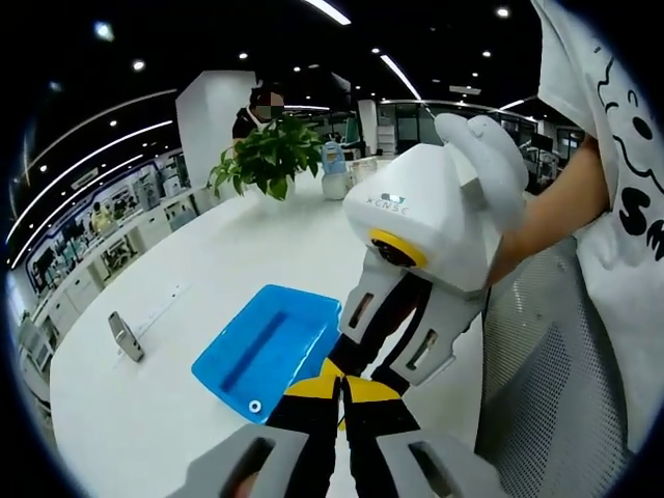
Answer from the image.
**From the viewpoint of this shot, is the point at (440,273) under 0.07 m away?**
nope

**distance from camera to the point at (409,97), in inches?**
roughly 162.6 in

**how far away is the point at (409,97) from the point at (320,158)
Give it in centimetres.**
roughly 553.2 cm

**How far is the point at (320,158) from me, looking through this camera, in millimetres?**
roughly 662 mm

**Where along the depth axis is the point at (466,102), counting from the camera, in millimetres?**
roughly 3717 mm

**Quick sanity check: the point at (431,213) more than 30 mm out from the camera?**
yep

